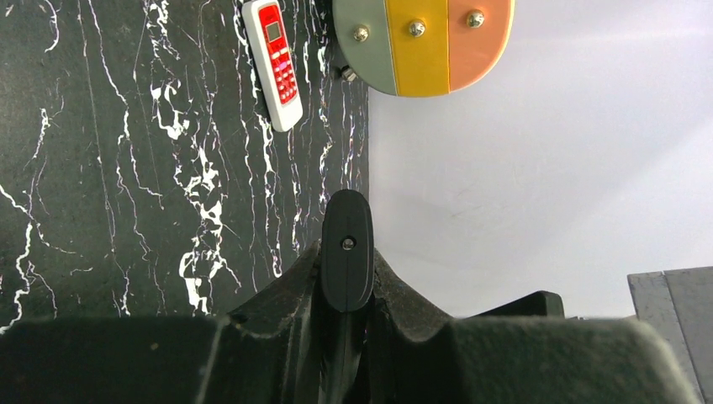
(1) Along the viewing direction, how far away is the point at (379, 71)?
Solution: Somewhere near 21.7 inches.
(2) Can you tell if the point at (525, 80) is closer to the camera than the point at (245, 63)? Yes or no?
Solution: no
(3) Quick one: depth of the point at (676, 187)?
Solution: About 25.6 inches.
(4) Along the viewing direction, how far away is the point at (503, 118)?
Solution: Roughly 29.1 inches from the viewpoint.
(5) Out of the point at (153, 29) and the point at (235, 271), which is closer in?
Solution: Should be the point at (153, 29).
